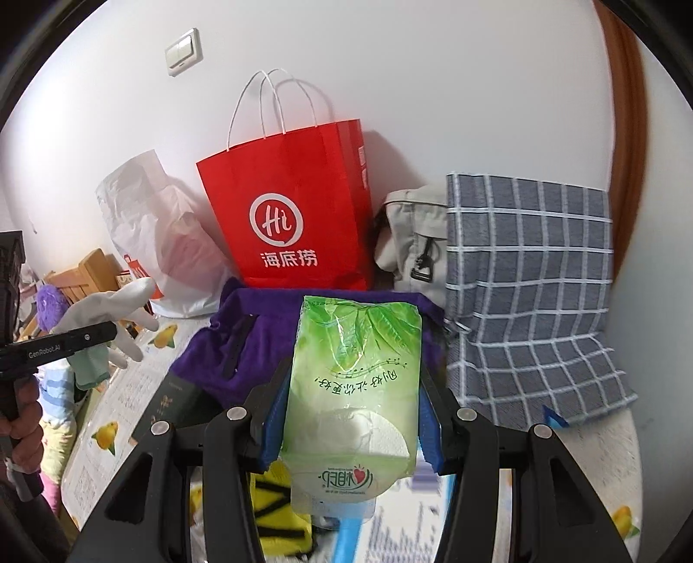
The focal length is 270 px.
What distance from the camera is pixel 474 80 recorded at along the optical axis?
275mm

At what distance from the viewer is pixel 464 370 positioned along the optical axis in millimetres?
270

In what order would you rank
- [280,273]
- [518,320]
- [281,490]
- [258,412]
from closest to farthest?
[258,412] → [281,490] → [518,320] → [280,273]

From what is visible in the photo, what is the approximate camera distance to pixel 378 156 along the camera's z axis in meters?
0.391

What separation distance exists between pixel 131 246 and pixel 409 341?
0.467 meters

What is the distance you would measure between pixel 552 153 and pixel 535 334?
307mm

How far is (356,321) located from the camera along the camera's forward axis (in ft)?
0.367

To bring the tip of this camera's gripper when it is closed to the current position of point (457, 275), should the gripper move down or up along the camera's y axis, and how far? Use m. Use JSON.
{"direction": "up", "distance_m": 0.058}

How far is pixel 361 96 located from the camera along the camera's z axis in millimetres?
331

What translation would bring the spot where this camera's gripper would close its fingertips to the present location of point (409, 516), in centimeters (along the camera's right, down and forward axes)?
(4.3, 13.4, 2.1)

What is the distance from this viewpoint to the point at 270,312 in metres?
0.437

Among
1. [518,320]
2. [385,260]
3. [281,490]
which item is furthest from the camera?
[385,260]

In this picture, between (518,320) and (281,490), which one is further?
(518,320)

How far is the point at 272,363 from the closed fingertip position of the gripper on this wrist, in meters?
0.262

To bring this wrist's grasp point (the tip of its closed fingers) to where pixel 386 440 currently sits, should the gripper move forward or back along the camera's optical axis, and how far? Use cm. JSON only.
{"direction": "back", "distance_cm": 4.6}

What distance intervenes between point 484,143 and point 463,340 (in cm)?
30.9

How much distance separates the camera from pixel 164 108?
1.164 ft

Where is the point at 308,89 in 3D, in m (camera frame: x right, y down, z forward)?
(-0.069, -0.327, 0.331)

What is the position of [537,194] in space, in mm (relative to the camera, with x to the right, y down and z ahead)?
(224, -120, 248)

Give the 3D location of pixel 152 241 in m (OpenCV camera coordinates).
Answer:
(-0.317, -0.084, 0.334)

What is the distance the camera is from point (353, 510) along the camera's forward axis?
8.3 centimetres

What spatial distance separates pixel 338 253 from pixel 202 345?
0.823 feet

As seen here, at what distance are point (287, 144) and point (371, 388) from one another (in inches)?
12.14

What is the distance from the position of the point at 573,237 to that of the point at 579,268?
0.143 ft

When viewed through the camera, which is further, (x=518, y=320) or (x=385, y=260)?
(x=385, y=260)

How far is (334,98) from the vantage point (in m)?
0.338

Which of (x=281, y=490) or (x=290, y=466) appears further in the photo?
(x=281, y=490)
